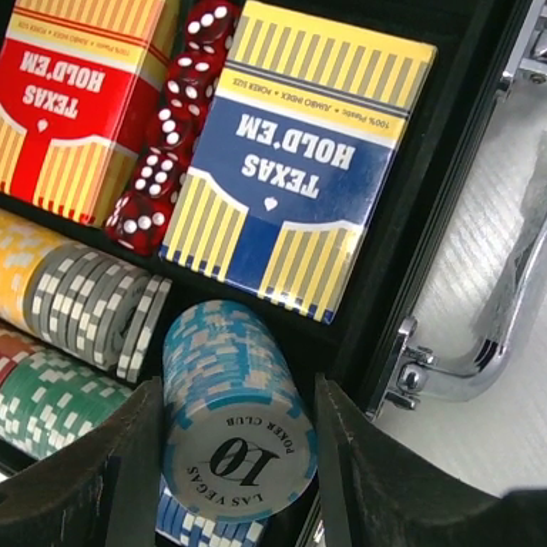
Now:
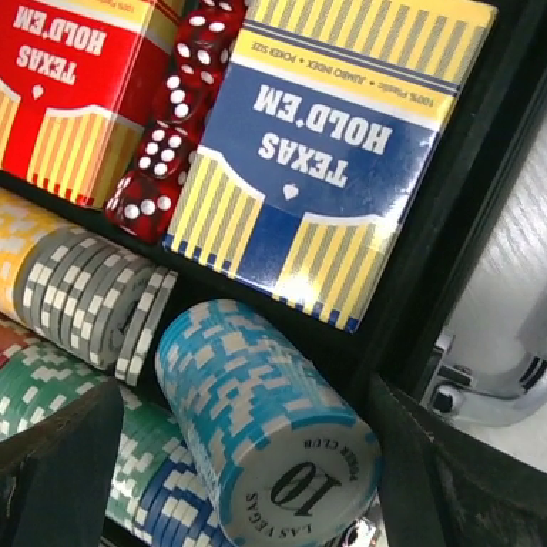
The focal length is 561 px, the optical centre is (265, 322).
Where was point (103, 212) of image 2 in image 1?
[102, 230]
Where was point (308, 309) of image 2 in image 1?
[289, 305]
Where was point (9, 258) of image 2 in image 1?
[19, 271]
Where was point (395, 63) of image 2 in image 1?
[355, 93]
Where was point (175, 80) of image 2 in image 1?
[166, 112]
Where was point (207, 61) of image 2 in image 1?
[194, 96]
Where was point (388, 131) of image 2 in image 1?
[352, 150]
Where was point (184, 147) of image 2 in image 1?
[175, 170]
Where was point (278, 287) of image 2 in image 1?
[262, 287]
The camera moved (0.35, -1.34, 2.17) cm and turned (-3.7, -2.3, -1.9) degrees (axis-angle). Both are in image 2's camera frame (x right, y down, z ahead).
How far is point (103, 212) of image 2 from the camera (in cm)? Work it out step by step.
Same point in image 1: (102, 230)
Lens distortion: small
With the camera's turn undone = (102, 230) rotated by (3.7, 2.3, 1.9) degrees = (128, 189)
Parallax in x = 128 - 103 = 25 px
Pixels from centre = 128 - 265 = -137 px
Depth = (focal length × move right - pixels from centre × move ahead) / parallax = (561 × 0.35 - (-137) × 2.17) / 25 = (196.35 - (-297.29)) / 25 = 493.64 / 25 = 19.7 cm
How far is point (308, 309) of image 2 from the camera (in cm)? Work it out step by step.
Same point in image 1: (289, 305)
Lens distortion: small
With the camera's turn undone = (289, 305) rotated by (3.7, 2.3, 1.9) degrees = (313, 270)
Parallax in y = 270 - 309 = -39 px
Pixels from centre = 270 - 322 = -52 px
Depth = (focal length × move down - pixels from centre × move ahead) / parallax = (561 × (-1.34) - (-52) × 2.17) / (-39) = (-751.74 - (-112.84)) / (-39) = -638.9 / (-39) = 16.4 cm
